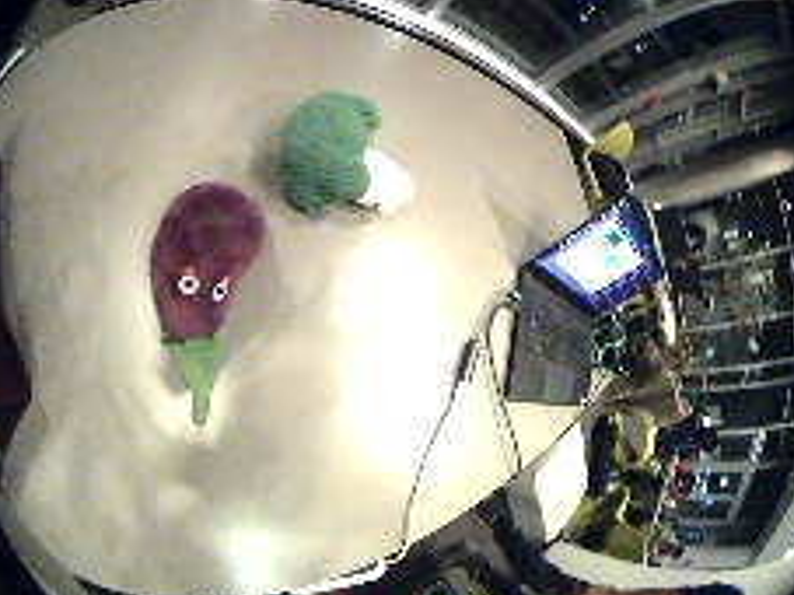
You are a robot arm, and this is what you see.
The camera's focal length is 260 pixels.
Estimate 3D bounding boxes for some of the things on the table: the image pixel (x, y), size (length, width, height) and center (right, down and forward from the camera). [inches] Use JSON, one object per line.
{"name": "green broccoli plush toy", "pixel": [327, 138], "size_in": [5.0, 3.5, 3.7], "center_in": [-3.3, -6.0, 10.2]}

